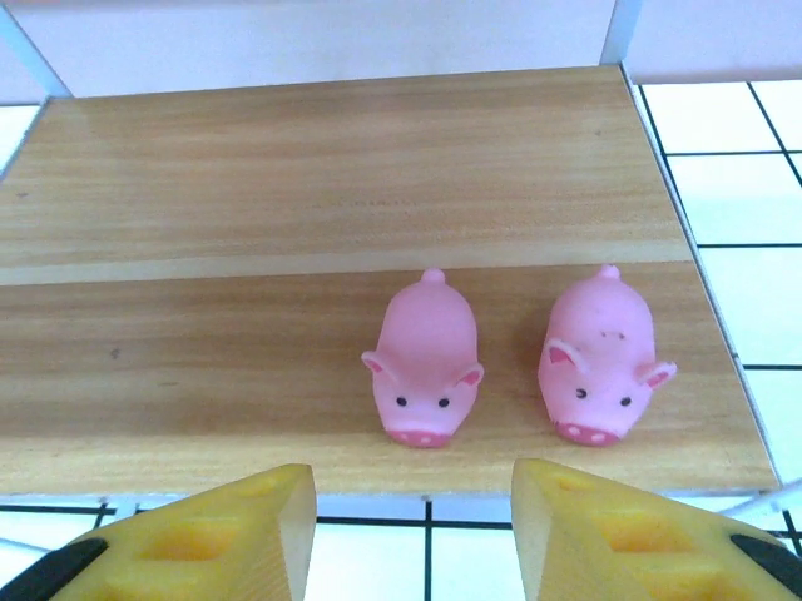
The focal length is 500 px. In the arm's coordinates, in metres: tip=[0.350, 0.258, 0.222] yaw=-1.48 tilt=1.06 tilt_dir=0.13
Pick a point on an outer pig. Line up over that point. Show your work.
Outer pig: pixel (602, 357)
Going straight down, the gripper lands at: (440, 586)
Offset right in the picture ≈ 0.050 m
Offset up in the picture ≈ 0.038 m
Picture right, in the arm's axes = (cos(yaw), sin(yaw)) = (cos(-1.48), sin(-1.48)) = (0.091, -0.996)
Picture up, in the arm's axes = (-sin(yaw), cos(yaw)) = (0.996, 0.091)
Move = offset right * picture right + offset up * picture up = 0.050 * (0.091, -0.996) + 0.038 * (0.996, 0.091) = (0.042, -0.046) m
New position = tip + move = (0.350, 0.258) + (0.042, -0.046) = (0.392, 0.212) m
Length of the move = sqrt(0.042^2 + (-0.046)^2) = 0.062 m
Lined up before the move (within 0.02 m)? 0.062 >= 0.02, so no
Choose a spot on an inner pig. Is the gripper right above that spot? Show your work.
Inner pig: pixel (426, 363)
Going straight down, the gripper lands at: (440, 586)
Offset right in the picture ≈ 0.003 m
Offset up in the picture ≈ 0.038 m
Picture right, in the arm's axes = (cos(yaw), sin(yaw)) = (cos(-1.48), sin(-1.48)) = (0.091, -0.996)
Picture up, in the arm's axes = (-sin(yaw), cos(yaw)) = (0.996, 0.091)
Move = offset right * picture right + offset up * picture up = 0.003 * (0.091, -0.996) + 0.038 * (0.996, 0.091) = (0.038, 0.000) m
New position = tip + move = (0.350, 0.258) + (0.038, 0.000) = (0.388, 0.258) m
Length of the move = sqrt(0.038^2 + 0.000^2) = 0.038 m
Lined up (within 0.02 m)? 0.038 >= 0.02, so no
